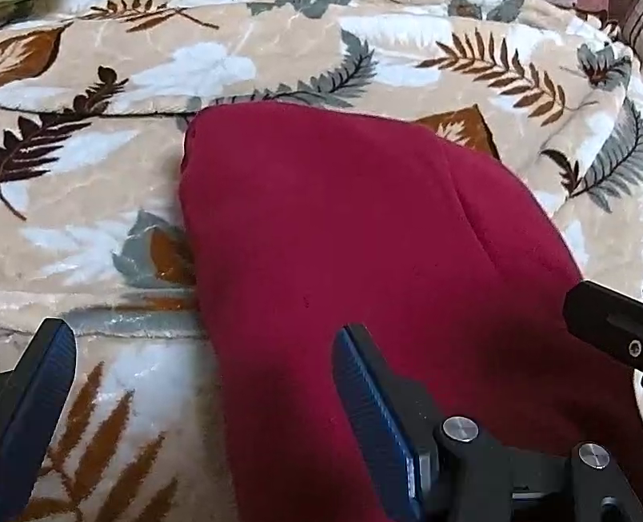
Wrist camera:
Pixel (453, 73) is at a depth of 0.450 metres.
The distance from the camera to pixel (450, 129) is 0.391 metres.
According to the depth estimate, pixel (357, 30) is 0.439 metres from the camera.
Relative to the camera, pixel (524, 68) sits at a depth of 0.487 metres.
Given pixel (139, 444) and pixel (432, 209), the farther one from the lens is pixel (432, 209).
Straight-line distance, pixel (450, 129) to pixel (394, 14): 0.154 metres.
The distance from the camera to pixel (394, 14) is 0.454 metres.
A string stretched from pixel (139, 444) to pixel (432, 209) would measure 0.171 metres.
